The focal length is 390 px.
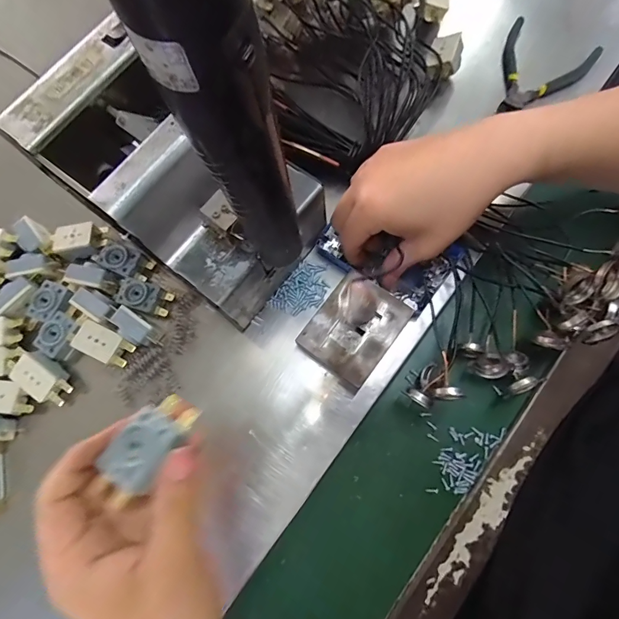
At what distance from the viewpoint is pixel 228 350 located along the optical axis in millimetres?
349

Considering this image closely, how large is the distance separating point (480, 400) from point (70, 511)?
0.31 meters

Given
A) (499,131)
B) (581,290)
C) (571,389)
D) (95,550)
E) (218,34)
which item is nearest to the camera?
(218,34)

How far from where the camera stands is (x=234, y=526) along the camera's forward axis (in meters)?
0.30

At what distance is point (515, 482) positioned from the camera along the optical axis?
0.32 meters

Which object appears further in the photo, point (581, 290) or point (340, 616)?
point (340, 616)

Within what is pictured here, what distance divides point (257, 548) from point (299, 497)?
0.05 metres

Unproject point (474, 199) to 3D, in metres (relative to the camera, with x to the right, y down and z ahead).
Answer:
(0.112, -0.075, 0.261)

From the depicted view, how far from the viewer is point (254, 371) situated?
0.34 metres

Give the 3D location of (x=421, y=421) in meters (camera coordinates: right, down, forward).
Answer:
(0.097, 0.097, 0.335)

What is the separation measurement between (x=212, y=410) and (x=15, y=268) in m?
0.23

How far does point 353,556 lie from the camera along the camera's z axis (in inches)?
12.90

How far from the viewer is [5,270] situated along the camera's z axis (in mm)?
365

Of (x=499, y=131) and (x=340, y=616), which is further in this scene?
(x=340, y=616)

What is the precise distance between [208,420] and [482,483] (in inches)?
9.14

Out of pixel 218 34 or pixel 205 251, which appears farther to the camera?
pixel 205 251

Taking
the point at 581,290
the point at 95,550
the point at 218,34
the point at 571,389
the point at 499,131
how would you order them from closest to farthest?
the point at 218,34 < the point at 95,550 < the point at 499,131 < the point at 581,290 < the point at 571,389

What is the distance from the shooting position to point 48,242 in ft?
1.20

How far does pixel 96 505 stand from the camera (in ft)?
0.69

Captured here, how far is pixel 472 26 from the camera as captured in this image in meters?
0.83

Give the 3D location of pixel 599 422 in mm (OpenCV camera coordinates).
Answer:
(237, 93, 315)

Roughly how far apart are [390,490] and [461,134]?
0.916 ft

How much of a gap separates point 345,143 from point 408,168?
11.1cm
